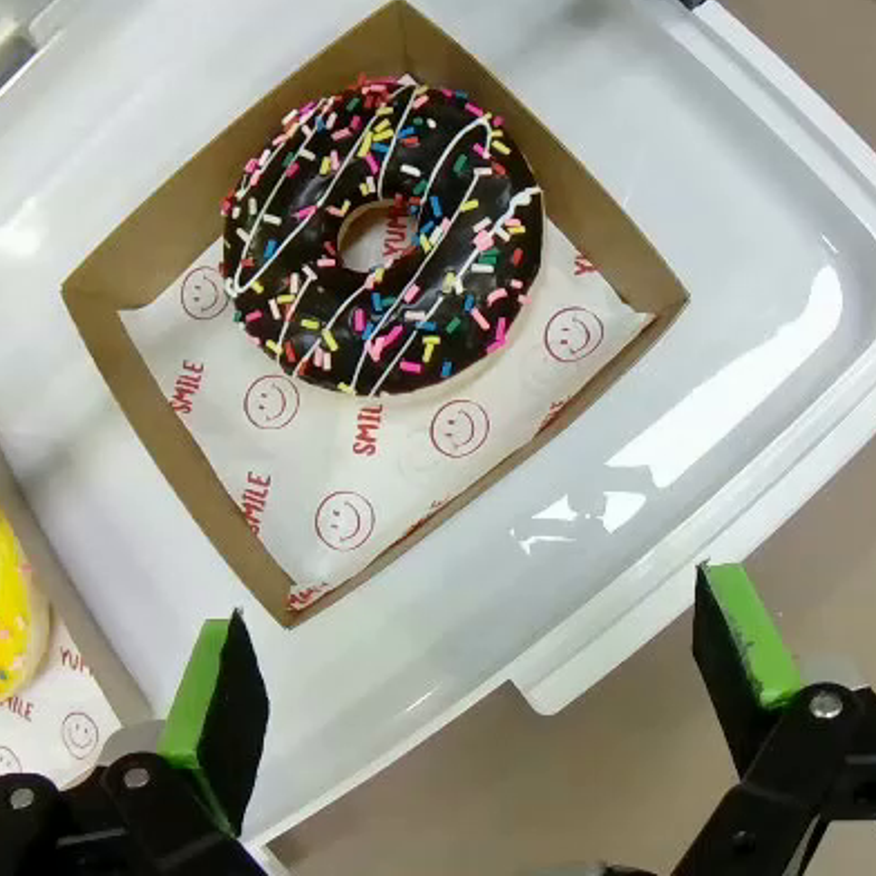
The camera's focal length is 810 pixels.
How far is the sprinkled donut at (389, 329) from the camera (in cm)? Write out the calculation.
True size ≈ 9.1 cm
Edges: (237, 311), (528, 165)
Size in the image = √((528 - 237)² + (311 - 165)²) = 326 px
Depth = focal length · true size / size in the image = 810 · 9.1 / 326 = 22.6 cm
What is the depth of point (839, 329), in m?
0.22
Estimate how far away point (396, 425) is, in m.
0.25
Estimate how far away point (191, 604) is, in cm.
24.9
